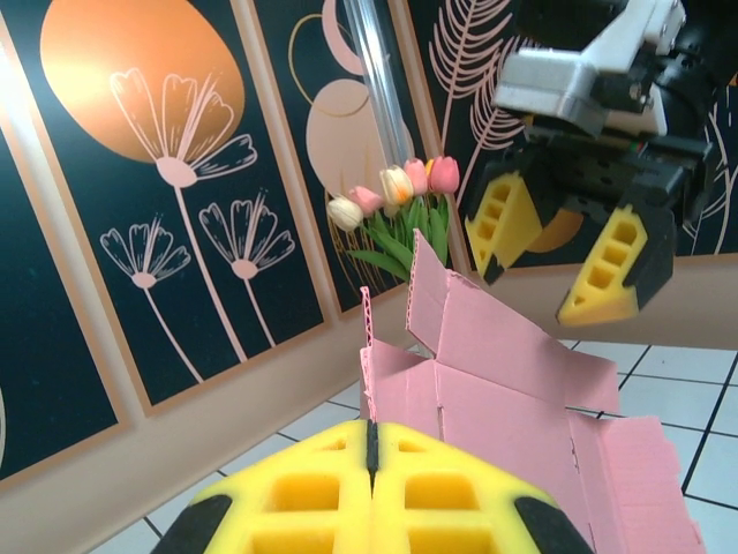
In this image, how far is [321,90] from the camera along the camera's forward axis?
82.8 cm

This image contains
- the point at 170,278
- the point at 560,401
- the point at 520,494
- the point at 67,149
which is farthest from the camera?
the point at 170,278

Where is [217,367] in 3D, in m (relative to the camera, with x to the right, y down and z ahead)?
(-0.221, 0.130, 0.674)

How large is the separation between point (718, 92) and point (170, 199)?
61.4 cm

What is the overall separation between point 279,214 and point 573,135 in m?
0.582

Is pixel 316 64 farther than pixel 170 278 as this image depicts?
Yes

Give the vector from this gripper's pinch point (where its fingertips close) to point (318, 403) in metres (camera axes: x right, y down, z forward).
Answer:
(-0.082, 0.175, 0.676)

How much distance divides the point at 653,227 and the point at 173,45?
68.1 centimetres

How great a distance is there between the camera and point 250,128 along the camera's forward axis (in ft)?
2.391

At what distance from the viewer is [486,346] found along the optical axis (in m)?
0.201

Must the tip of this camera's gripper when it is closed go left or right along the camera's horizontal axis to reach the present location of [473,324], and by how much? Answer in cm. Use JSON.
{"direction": "right", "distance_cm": 4.5}

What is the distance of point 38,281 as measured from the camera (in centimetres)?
53.5

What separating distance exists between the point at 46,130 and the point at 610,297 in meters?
0.632

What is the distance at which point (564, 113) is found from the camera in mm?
188

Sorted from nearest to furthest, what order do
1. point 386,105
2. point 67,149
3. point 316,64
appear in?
point 67,149 → point 316,64 → point 386,105

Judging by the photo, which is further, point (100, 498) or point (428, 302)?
point (100, 498)

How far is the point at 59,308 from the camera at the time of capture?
1.795ft

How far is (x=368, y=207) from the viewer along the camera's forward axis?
1.852 feet

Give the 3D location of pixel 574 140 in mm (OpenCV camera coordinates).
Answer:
(111, -75, 242)

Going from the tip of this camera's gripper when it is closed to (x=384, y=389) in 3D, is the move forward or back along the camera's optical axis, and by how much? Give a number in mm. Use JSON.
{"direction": "forward", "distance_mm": 64}

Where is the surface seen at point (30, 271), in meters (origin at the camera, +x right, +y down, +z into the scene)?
(-0.395, -0.009, 0.530)

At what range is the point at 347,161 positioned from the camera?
0.865 meters

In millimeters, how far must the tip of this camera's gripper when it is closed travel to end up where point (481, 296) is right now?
124

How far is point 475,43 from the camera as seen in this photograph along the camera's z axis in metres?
0.764

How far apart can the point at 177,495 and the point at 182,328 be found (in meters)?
0.222

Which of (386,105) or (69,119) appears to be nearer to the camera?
(69,119)

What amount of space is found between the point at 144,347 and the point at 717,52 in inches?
25.40
